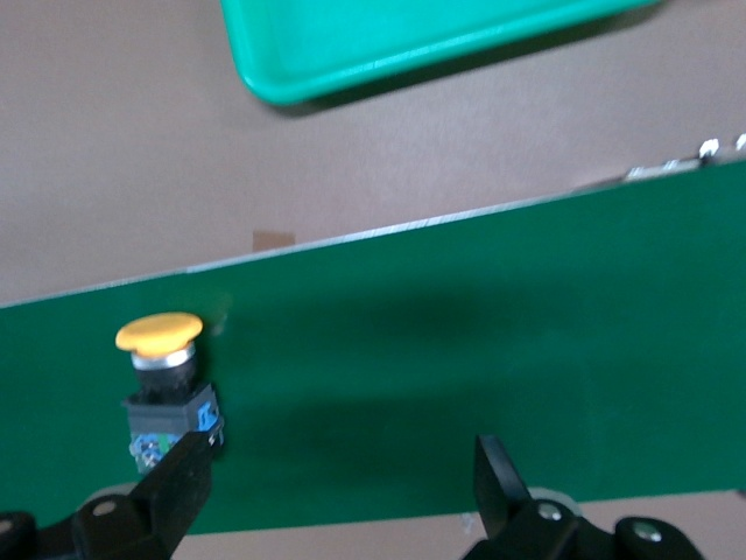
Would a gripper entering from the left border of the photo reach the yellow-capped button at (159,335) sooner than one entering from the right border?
yes
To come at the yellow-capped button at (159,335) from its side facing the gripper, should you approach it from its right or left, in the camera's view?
right
